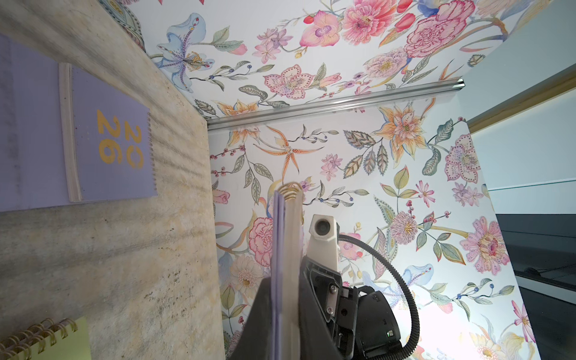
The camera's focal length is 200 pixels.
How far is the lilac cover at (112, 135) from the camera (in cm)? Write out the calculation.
True span ~ 15.1 cm
Opposite edges: (108, 84), (118, 199)
Span in the image = sqrt((118 - 108)**2 + (199 - 84)**2) = 115 px
Depth = focal length * true span / span in the image = 200 * 15.1 / 115 = 26.3 cm
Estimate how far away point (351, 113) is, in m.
0.772
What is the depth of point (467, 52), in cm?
61.3
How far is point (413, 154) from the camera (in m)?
0.736
